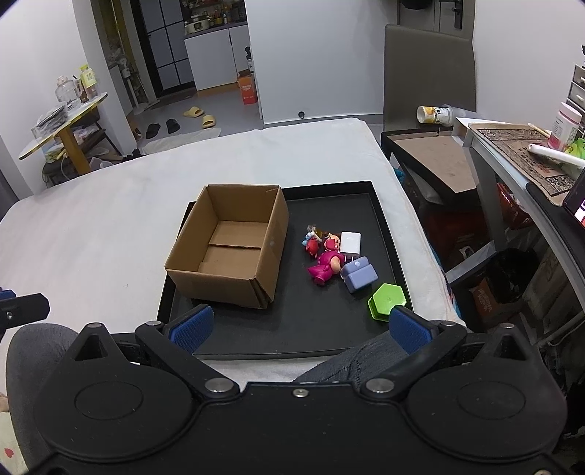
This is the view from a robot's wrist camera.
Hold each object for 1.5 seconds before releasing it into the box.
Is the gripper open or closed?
The gripper is open, with its jaws spread well apart.
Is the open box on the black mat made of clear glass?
No, the open box on the black mat appears to be made of brown cardboard.
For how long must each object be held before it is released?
1.5 seconds
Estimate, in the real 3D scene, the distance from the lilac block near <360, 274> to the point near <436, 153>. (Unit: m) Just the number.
0.512
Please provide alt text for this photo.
A cardboard box and several small colourful objects rest on a black mat on a white table, with a dark gripper in the foreground.
